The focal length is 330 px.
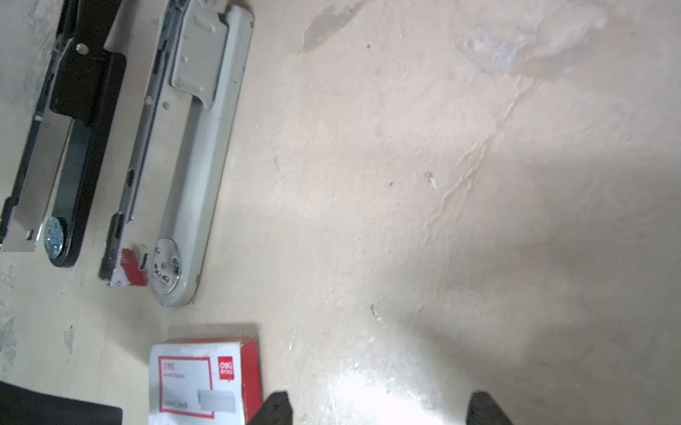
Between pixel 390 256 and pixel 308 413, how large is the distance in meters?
0.076

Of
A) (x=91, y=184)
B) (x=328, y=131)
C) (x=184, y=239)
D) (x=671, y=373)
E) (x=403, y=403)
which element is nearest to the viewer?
(x=671, y=373)

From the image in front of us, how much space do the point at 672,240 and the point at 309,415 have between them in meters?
0.145

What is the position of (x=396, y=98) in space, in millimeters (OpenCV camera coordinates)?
(23, -42, 134)

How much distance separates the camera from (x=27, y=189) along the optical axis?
246 mm

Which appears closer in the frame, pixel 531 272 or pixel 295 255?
pixel 531 272

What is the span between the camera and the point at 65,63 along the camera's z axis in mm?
233

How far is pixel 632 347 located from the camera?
86mm

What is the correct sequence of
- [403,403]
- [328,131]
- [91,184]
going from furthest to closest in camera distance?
1. [91,184]
2. [328,131]
3. [403,403]

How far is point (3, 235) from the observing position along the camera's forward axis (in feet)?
0.817

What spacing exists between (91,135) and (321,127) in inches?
7.55

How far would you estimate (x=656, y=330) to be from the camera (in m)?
0.083

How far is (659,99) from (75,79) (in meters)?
0.306

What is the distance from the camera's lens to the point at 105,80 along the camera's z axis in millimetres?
248

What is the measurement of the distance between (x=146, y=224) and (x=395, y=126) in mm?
128

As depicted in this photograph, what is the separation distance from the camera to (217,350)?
0.164 m

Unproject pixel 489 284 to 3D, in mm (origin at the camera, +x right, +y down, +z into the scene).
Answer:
(51, 23, 109)

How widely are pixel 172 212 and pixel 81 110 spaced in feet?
0.386

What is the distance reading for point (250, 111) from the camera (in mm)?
180

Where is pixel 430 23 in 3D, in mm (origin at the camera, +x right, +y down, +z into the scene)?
(35, -68, 128)

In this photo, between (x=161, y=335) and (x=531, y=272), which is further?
(x=161, y=335)

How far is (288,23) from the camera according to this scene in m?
0.170

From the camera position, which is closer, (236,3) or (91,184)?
(236,3)
